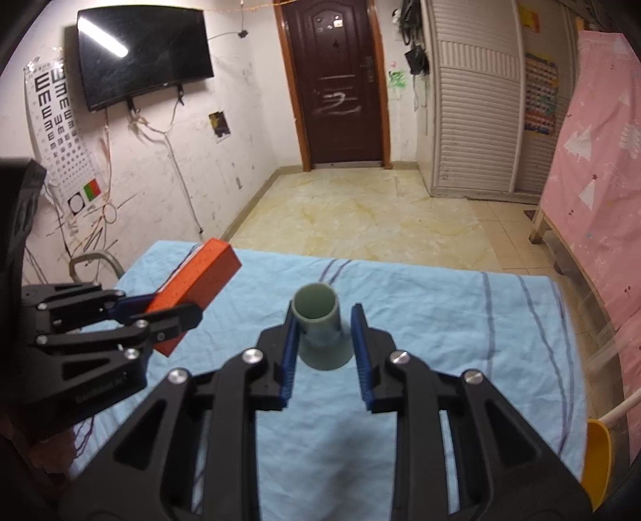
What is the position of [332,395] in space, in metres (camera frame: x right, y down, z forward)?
(0.006, 0.103, 0.157)

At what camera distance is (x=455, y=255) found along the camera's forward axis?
4.207ft

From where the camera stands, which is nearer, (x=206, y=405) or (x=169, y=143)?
(x=206, y=405)

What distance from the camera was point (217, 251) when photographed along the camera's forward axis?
159mm

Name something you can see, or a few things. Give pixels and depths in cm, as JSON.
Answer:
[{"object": "short grey-green tube", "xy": [321, 333], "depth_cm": 10.4}]

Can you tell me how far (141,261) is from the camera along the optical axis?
31.5 cm

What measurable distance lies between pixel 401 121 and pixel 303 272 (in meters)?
2.266

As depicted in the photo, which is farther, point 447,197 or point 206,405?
point 447,197

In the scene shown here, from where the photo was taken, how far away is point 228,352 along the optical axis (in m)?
0.193

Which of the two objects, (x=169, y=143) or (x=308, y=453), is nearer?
(x=308, y=453)

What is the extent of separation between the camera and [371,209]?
1763mm

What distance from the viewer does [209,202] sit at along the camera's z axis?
146.5 cm

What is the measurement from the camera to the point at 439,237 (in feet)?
4.650

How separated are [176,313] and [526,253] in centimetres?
172.6

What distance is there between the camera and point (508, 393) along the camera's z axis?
124 mm

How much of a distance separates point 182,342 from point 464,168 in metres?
1.979

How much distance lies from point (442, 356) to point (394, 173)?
227.9cm

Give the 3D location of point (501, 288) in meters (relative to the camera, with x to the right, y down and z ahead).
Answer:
(0.173, 0.035, 0.195)
